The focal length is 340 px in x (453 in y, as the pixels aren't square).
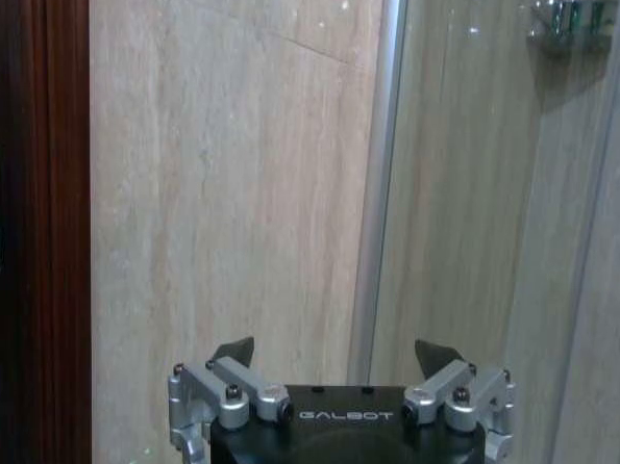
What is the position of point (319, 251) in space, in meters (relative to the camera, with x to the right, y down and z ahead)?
(0.019, 0.029, 0.676)

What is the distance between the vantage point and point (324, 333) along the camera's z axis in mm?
710

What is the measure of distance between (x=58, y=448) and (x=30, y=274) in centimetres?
18.1

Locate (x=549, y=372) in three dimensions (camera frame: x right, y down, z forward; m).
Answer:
(0.789, 0.349, 1.096)

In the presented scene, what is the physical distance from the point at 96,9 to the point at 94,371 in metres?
0.361

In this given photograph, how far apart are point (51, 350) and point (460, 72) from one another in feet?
2.315

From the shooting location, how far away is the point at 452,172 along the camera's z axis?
631mm

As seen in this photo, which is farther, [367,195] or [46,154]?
[367,195]

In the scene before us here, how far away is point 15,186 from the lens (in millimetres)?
447

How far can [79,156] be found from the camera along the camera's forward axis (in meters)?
0.428

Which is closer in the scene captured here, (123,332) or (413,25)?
(123,332)

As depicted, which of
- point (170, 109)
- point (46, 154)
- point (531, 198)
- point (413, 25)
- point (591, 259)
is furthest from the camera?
point (531, 198)

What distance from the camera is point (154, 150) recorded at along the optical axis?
0.490 meters

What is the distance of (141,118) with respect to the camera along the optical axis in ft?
1.559

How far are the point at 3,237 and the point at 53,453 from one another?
232mm

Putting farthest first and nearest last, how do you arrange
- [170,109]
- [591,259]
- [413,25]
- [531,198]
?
1. [531,198]
2. [591,259]
3. [413,25]
4. [170,109]

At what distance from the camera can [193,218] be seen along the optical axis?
53.1 centimetres

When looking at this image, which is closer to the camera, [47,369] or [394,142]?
[47,369]

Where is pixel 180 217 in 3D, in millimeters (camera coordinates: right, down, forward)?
(-195, -16, 520)

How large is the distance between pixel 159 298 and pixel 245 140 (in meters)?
0.227

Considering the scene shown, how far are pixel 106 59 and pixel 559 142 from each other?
135.5 cm

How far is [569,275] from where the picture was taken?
3.748ft

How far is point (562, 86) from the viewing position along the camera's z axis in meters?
1.168
